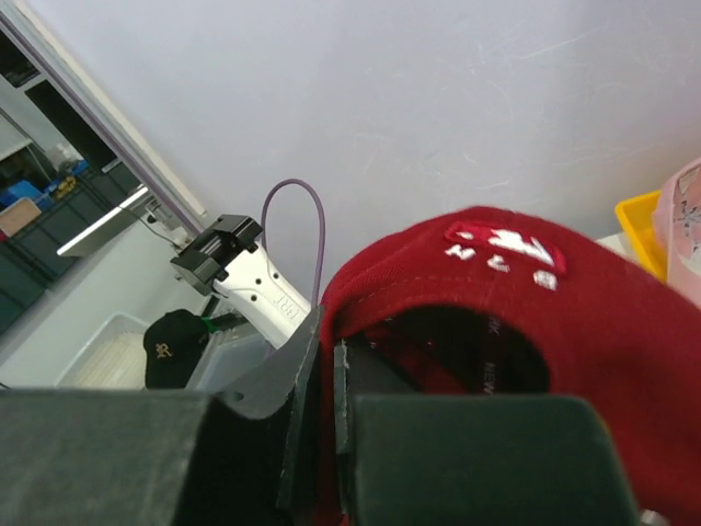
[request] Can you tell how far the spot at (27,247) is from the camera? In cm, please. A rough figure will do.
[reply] Estimated at 223 cm.
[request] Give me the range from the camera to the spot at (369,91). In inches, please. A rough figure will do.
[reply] Depth: 28 in.
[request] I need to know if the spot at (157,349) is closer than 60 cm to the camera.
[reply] no
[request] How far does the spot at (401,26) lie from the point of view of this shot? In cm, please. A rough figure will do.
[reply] Maybe 63 cm.
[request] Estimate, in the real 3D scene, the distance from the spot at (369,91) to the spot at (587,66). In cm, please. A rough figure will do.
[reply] I get 33 cm.
